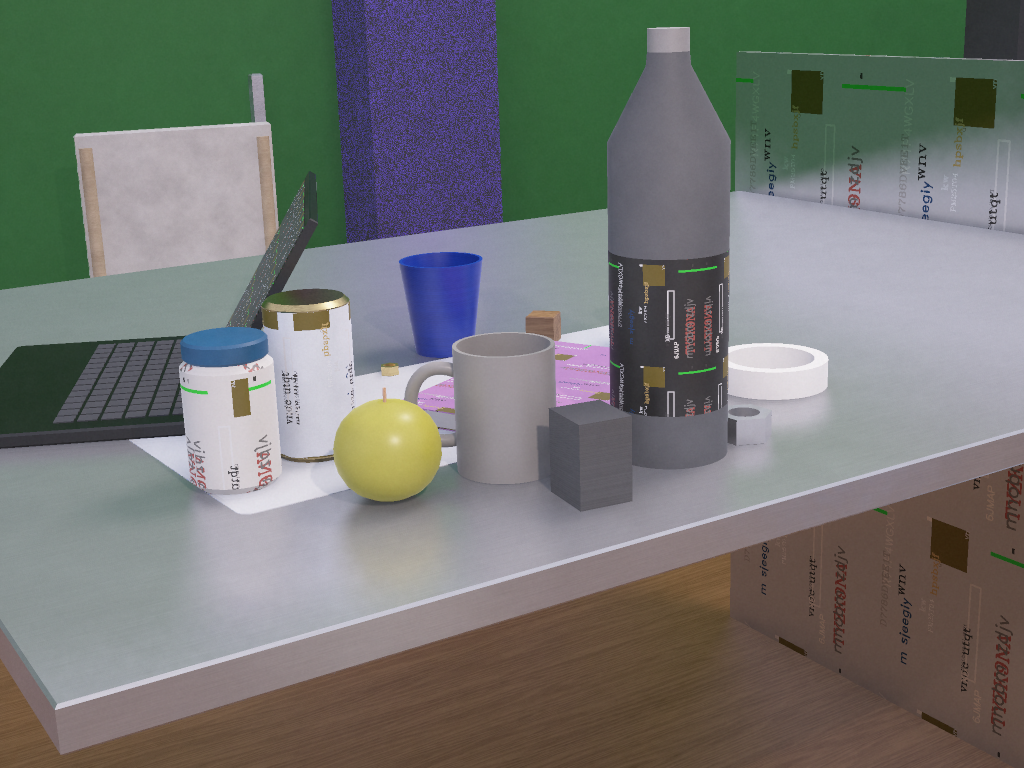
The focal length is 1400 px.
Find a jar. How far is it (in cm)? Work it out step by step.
Pixel: (230, 410)
Edges: (223, 328), (236, 493)
Apparent span = √((236 - 223)² + (493 - 328)²) = 166 px
True span ≈ 11.8 cm
Depth = focal length · true span / apparent span = 1400 · 11.8 / 166 = 99.5 cm
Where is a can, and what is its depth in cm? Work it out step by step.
Pixel: (310, 369)
Edges: (304, 289), (317, 461)
Apparent span = √((317 - 304)² + (461 - 289)²) = 172 px
True span ≈ 13.1 cm
Depth = focal length · true span / apparent span = 1400 · 13.1 / 172 = 106.6 cm
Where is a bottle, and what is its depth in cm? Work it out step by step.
Pixel: (670, 262)
Edges: (669, 27), (669, 468)
Apparent span = 468 - 27 = 441 px
True span ≈ 31.2 cm
Depth = focal length · true span / apparent span = 1400 · 31.2 / 441 = 99.0 cm
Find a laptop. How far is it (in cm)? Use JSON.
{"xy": [130, 369], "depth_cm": 129.3}
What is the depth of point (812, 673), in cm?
235.1
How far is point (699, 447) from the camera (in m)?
1.02
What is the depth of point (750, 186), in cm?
232.2
